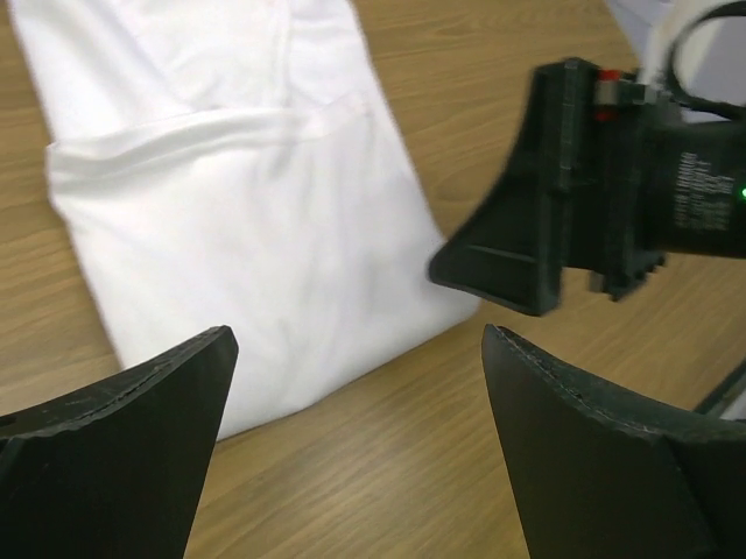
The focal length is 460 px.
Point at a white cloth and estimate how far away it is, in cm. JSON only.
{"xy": [234, 186], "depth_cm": 28.4}
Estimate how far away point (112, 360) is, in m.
0.23
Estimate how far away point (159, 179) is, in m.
0.27
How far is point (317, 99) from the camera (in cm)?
33.4
